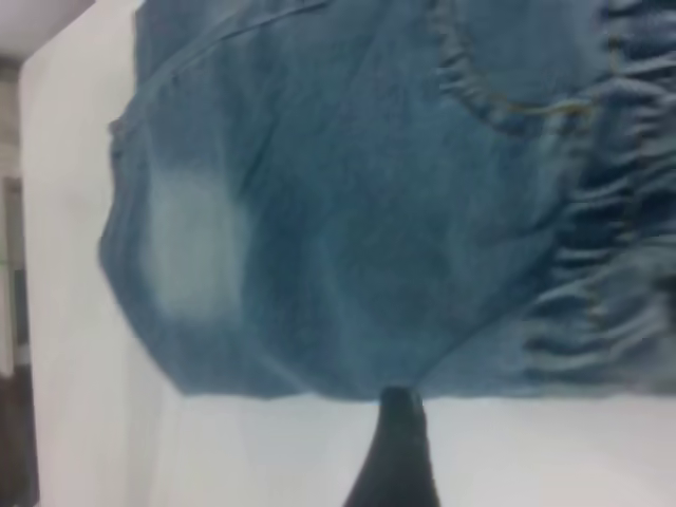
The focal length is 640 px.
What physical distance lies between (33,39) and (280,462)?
670 mm

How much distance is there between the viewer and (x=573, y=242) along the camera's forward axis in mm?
220

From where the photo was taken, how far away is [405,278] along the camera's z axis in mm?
274

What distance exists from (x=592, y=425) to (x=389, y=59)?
16.7 centimetres

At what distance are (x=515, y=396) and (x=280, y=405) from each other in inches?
6.66

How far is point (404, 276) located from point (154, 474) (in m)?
0.358

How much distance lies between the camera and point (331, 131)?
0.308 m

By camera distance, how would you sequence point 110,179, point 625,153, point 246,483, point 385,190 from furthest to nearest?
point 110,179 > point 246,483 > point 385,190 > point 625,153

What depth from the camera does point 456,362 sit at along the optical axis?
0.845 ft

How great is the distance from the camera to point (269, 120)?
13.44 inches

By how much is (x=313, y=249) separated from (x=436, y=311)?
0.263 ft

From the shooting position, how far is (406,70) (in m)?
0.272

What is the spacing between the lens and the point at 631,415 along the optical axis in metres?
0.204

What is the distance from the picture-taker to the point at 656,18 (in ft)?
0.641

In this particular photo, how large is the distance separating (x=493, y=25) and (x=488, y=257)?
3.38 inches

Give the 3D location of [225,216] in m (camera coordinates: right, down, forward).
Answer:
(-0.061, -0.024, 0.363)

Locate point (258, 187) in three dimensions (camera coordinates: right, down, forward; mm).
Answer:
(-40, -39, 345)

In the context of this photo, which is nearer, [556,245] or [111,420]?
[556,245]

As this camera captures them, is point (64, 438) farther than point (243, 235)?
Yes

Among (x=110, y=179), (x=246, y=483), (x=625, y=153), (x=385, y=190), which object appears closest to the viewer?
(x=625, y=153)

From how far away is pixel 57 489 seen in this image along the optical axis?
31.61 inches

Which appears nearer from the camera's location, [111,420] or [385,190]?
[385,190]

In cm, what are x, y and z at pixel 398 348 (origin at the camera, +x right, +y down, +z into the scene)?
(2.9, 3.9, 28.0)
